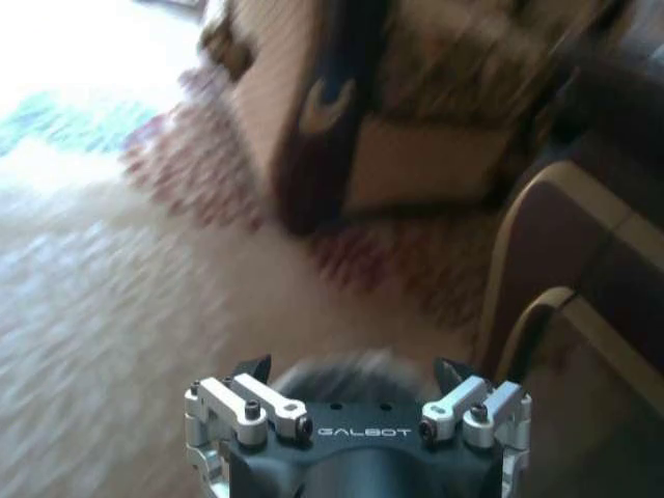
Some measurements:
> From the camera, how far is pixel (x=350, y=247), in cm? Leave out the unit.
89.1
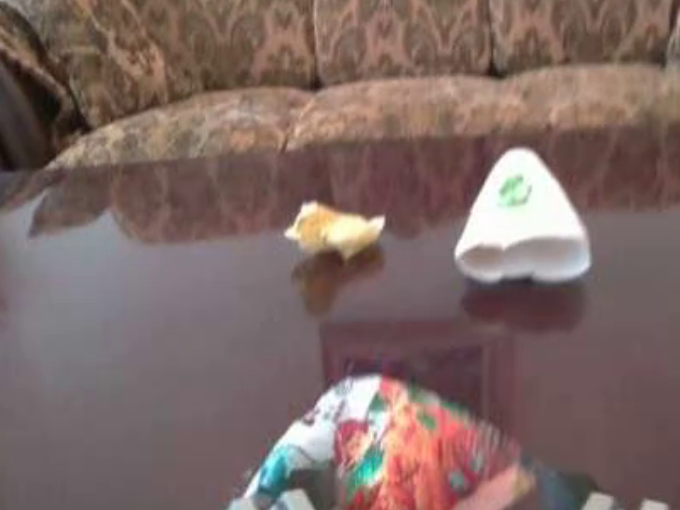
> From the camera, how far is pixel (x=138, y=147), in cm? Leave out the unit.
120.8
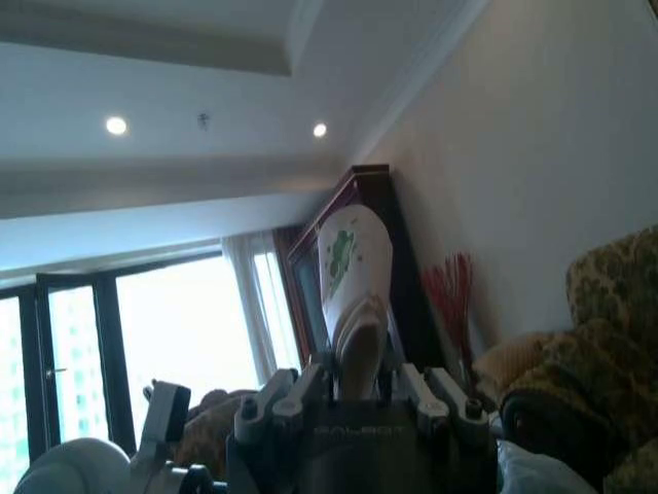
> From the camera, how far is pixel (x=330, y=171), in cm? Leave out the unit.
361.3
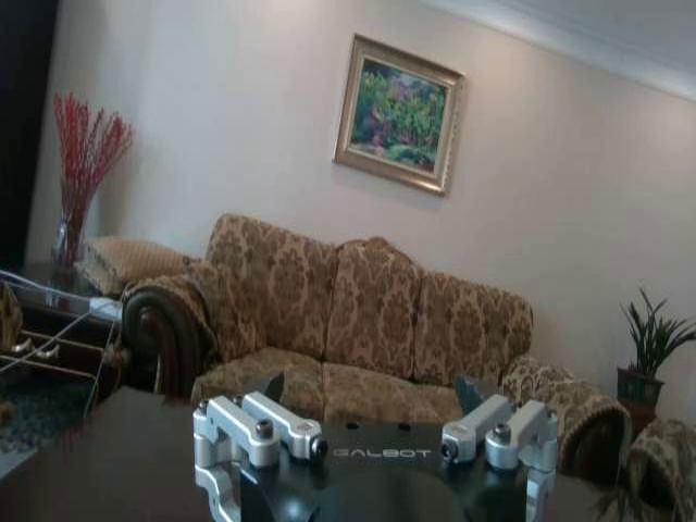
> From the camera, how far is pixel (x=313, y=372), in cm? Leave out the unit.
172.6
